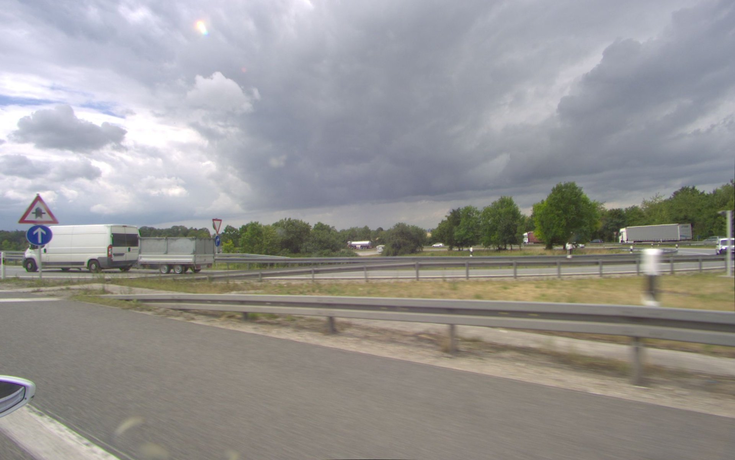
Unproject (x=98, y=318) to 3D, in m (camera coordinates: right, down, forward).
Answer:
(-5.10, 1.49, 7.12)

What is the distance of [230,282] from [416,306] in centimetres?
791

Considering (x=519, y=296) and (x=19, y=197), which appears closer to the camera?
(x=519, y=296)

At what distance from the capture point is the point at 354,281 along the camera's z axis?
14.4 metres

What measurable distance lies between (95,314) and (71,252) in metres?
15.4

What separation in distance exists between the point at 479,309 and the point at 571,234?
6692 centimetres

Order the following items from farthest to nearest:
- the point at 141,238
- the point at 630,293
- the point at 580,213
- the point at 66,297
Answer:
the point at 580,213
the point at 141,238
the point at 630,293
the point at 66,297

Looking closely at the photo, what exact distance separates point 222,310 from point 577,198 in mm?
70841

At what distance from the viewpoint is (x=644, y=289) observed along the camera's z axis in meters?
12.0

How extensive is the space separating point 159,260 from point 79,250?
4558mm

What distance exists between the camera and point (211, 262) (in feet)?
62.1

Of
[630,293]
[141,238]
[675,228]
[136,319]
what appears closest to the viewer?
[136,319]

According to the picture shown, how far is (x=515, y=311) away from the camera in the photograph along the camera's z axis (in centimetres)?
862

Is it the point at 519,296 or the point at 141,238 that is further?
the point at 141,238

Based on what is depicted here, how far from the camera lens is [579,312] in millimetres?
8283

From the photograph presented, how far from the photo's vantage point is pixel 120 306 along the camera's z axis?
844cm

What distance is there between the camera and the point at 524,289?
39.6ft

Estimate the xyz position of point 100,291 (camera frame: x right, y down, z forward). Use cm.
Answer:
(-808, 156, 1133)

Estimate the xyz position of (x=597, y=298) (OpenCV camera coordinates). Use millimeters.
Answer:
(6086, 1568, 9958)

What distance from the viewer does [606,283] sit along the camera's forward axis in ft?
44.5

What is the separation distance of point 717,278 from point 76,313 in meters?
21.3

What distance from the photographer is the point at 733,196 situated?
252ft

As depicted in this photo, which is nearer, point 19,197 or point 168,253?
point 19,197
